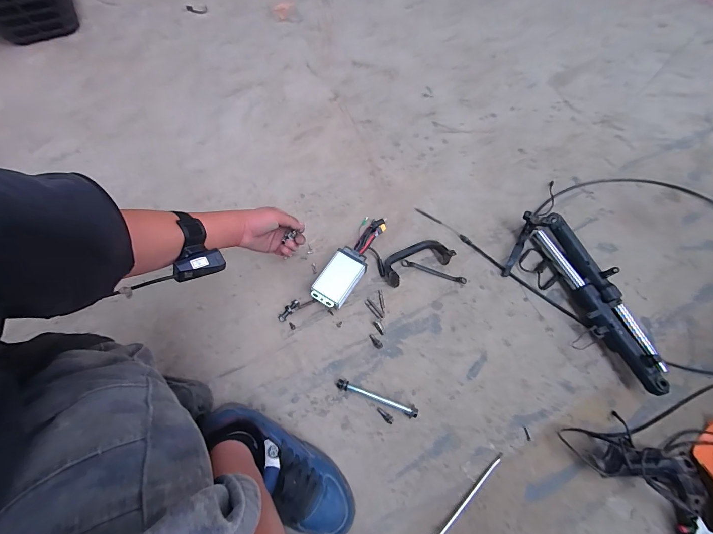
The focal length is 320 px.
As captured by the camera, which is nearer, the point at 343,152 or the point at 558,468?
the point at 558,468

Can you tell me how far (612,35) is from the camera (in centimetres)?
109.4

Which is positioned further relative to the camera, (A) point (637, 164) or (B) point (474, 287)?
(A) point (637, 164)

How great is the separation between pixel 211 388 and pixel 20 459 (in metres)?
0.36

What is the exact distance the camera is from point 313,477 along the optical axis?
1.521 ft

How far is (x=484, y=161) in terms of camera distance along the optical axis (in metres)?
0.82

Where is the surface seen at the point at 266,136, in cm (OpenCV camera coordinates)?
(-22.8, -32.9, 81.3)

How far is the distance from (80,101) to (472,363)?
1.18 m

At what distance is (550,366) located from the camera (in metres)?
0.62

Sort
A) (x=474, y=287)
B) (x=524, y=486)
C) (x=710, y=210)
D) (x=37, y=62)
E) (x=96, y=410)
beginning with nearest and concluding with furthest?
(x=96, y=410) → (x=524, y=486) → (x=474, y=287) → (x=710, y=210) → (x=37, y=62)

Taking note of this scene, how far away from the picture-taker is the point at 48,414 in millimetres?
254

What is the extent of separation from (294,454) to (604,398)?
0.57 meters

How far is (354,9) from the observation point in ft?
3.50

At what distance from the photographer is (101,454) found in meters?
0.24

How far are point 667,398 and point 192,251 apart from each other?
0.87 metres

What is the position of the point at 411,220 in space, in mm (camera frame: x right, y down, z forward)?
(126, -106, 742)

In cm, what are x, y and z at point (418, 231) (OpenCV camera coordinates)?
(13.6, -7.8, 71.3)

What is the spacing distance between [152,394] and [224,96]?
2.721ft

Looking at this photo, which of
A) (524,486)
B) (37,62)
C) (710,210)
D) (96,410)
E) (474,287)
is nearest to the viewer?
(96,410)

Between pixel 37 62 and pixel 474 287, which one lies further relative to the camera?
pixel 37 62

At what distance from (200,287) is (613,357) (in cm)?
83.1

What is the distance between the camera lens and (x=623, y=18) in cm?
113.8

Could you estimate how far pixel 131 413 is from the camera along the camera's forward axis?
0.919 ft
